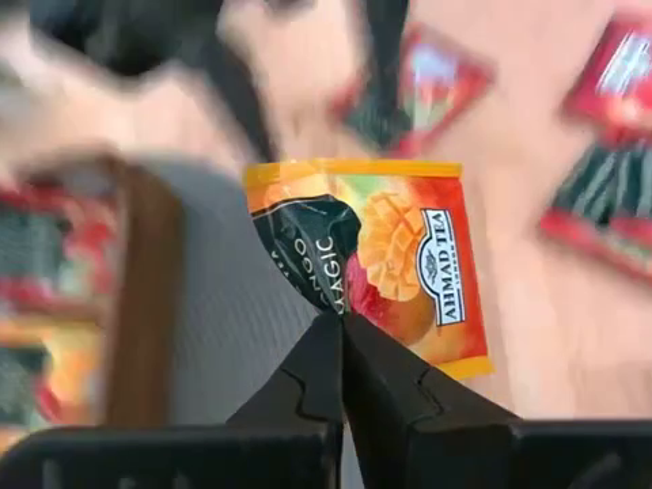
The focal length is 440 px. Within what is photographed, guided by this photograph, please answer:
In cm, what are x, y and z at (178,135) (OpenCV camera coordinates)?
(-10.5, -7.7, 30.5)

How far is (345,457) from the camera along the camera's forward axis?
0.199 m

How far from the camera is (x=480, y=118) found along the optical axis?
24.2cm

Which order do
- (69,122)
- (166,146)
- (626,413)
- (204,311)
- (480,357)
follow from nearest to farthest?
(480,357)
(626,413)
(204,311)
(166,146)
(69,122)

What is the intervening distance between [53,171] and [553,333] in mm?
264

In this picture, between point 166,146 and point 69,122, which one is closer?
point 166,146

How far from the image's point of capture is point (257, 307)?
0.238 metres

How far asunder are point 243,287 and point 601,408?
6.82 inches

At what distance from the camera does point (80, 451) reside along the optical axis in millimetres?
33

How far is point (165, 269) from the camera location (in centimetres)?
24.7

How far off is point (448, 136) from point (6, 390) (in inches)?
10.30

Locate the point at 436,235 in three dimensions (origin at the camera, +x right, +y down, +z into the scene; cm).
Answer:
(3.4, -0.3, 13.8)

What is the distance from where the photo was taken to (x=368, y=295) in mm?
121

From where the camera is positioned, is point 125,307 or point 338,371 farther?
point 125,307

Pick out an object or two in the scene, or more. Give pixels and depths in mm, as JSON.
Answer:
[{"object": "orange mango tea sachet", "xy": [387, 260], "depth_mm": 127}]

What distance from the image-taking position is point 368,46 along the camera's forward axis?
132 millimetres

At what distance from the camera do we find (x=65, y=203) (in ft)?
0.799

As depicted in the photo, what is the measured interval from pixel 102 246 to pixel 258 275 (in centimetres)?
8.9
